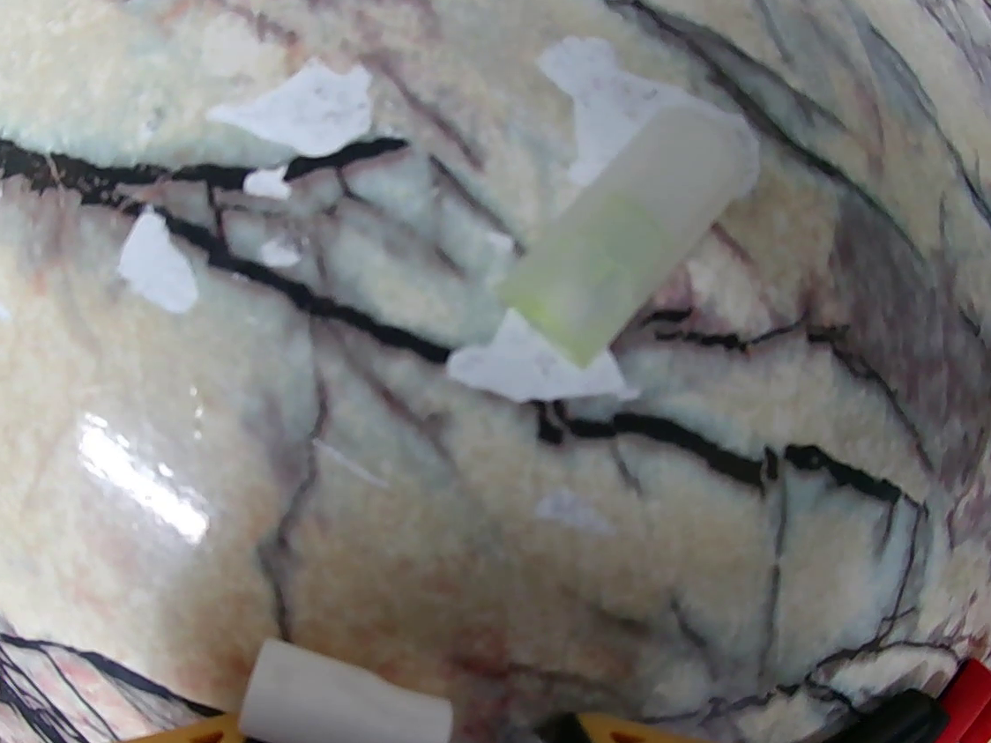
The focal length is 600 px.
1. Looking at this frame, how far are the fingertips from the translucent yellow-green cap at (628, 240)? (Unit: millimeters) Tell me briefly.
Roughly 77 mm.
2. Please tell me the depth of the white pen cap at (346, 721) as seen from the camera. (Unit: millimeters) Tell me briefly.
About 78 mm from the camera.
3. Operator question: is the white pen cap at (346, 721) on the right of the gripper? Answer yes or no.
no
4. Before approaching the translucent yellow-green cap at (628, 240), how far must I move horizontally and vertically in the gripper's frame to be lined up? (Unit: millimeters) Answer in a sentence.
Shift 25 mm right and 71 mm up.
